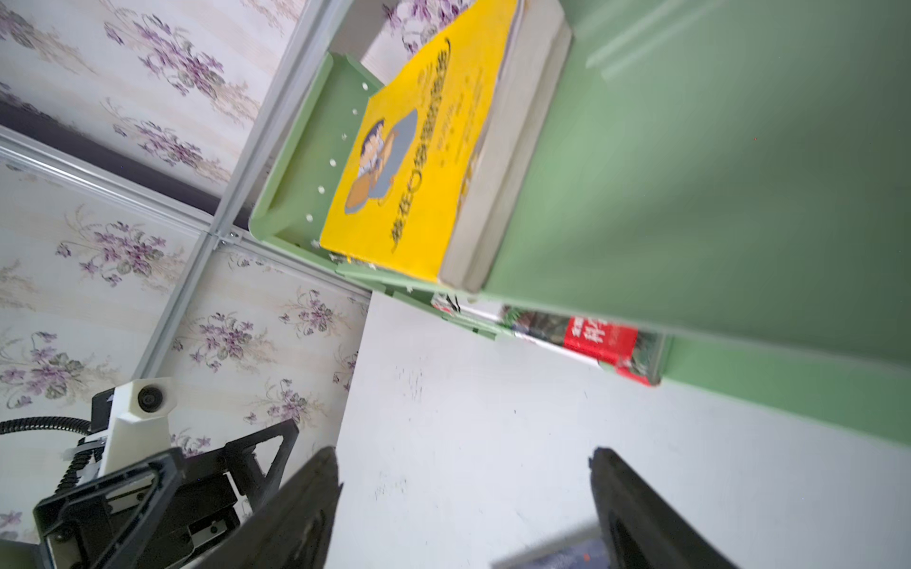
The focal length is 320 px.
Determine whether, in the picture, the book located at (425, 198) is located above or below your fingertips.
above
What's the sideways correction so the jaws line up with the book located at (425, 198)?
19 mm left
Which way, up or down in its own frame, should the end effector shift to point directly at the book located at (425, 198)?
up
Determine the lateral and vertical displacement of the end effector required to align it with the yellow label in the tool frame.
40 mm left, 39 mm up
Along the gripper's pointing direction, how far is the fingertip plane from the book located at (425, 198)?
about 104 mm
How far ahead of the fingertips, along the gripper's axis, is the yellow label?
about 127 mm
